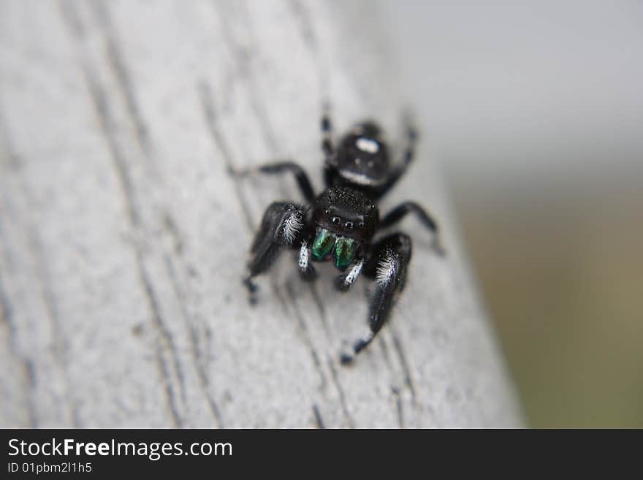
Could you tell me the width of the black spider located at (345,221)? Use m.
0.010 meters
How far does the black spider located at (345,221) lie from the point of view of this shot? Use m.
0.053 meters
